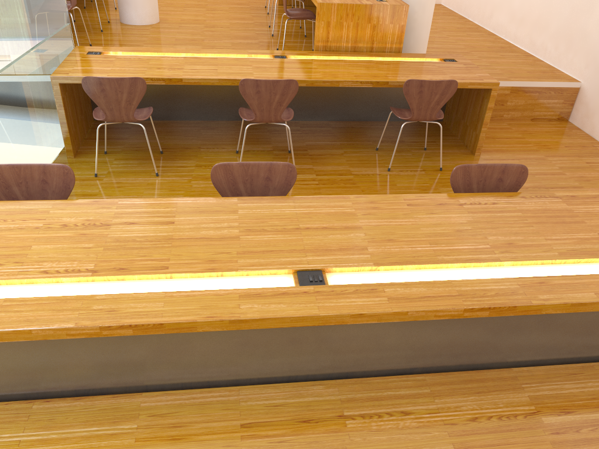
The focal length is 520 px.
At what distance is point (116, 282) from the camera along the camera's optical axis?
5.81 ft

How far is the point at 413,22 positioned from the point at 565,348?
363 cm

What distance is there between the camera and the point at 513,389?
185 centimetres

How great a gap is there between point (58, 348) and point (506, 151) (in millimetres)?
3795

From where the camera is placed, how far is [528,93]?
4.79 metres

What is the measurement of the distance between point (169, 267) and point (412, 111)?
2.43 meters

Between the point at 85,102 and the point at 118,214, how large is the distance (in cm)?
243

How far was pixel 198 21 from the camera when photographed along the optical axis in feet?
19.6

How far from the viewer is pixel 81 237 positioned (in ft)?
6.36

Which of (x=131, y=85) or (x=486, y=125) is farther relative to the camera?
(x=486, y=125)

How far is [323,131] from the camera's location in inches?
175

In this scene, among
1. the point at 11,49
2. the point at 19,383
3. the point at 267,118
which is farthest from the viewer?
the point at 11,49

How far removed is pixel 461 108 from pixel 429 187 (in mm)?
1109

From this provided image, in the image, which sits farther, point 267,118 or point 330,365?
point 267,118

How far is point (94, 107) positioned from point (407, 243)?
329 centimetres

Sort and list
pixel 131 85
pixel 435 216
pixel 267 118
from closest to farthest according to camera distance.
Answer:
pixel 435 216 → pixel 131 85 → pixel 267 118

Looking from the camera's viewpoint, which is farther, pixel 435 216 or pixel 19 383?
pixel 435 216

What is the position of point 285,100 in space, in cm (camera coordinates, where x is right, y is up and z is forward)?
(-9, 83, 345)

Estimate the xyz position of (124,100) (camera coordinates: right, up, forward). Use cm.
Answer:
(-111, 79, 331)

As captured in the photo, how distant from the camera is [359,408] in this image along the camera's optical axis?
5.72 feet

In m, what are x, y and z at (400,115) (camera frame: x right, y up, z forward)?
(0.74, 0.80, 3.82)

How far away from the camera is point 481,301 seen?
1.76 meters

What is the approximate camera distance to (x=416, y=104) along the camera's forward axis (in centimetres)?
364
